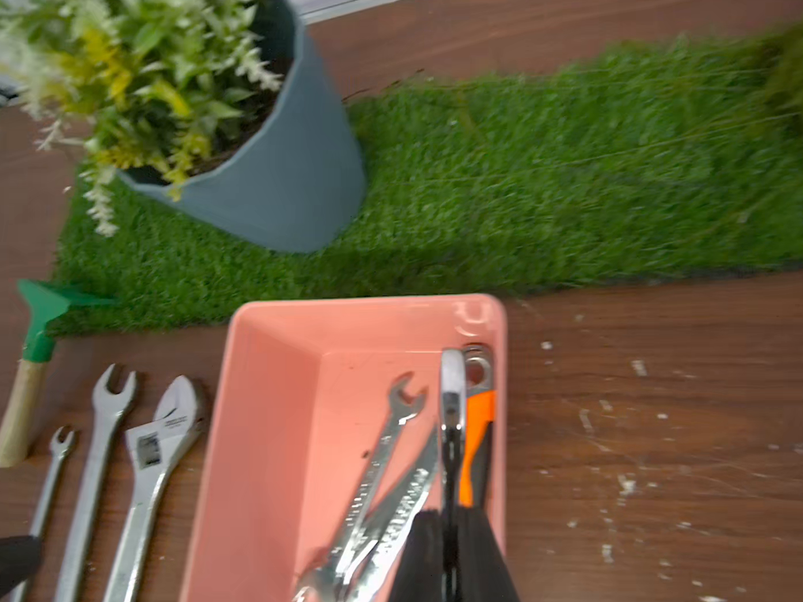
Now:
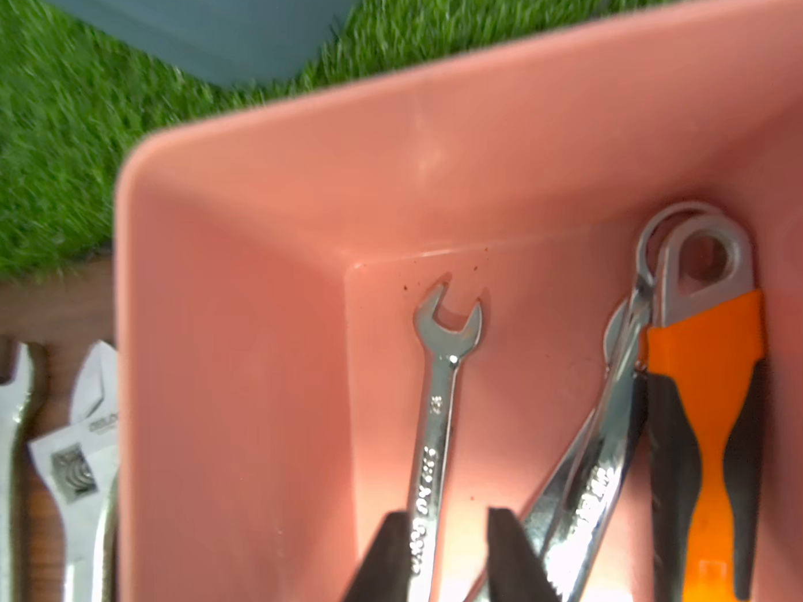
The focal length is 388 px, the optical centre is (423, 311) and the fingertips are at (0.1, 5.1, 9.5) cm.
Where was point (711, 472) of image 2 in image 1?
[466, 468]
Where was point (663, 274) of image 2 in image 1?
[462, 378]
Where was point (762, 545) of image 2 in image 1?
[487, 492]
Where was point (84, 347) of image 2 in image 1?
[170, 378]
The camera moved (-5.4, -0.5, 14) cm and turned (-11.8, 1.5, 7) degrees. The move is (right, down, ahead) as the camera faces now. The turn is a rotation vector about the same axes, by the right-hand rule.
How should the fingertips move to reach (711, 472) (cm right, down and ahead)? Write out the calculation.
Match in image 1: (466, 468)
Lens distortion: small
Without the rotation = (466, 468) rotated by (11.8, -1.5, -7) degrees = (467, 376)
Shift in x = 467 - 711 = -244 px
Pixels from centre = 467 - 423 = 44 px
Depth = (focal length * move right - pixels from centre * move ahead) / shift = (388 * (-5.4) - 44 * 14) / (-244) = (-2095.2 - 616) / (-244) = -2711.2 / (-244) = 11.1 cm
Right of the camera ~ 8.2 cm
Down from the camera ~ 4.3 cm
Offset = (right, down, depth) - fingertips = (8.2, 4.3, 11.1) - (0.1, 5.1, 9.5) = (8.1, -0.8, 1.6) cm
Between the fingers? no
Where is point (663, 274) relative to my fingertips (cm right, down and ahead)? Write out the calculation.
Match in image 1: (462, 378)
Lens distortion: small
Without the rotation = (462, 378) rotated by (11.8, -1.5, -7) degrees = (454, 293)
Shift in x = 454 - 663 = -209 px
Pixels from centre = 454 - 423 = 31 px
Depth = (focal length * move right - pixels from centre * move ahead) / shift = (388 * (-5.4) - 31 * 14) / (-209) = (-2095.2 - 434) / (-209) = -2529.2 / (-209) = 12.1 cm
Right of the camera = (x - centre x) * depth / focal length = (663 - 423) * 12.1 / 388 = 7.5 cm
Down from the camera = (y - centre y) * depth / focal length = (274 - 311) * 12.1 / 388 = -1.2 cm
Offset = (right, down, depth) - fingertips = (7.5, -1.2, 12.1) - (0.1, 5.1, 9.5) = (7.4, -6.3, 2.6) cm
Between the fingers? no
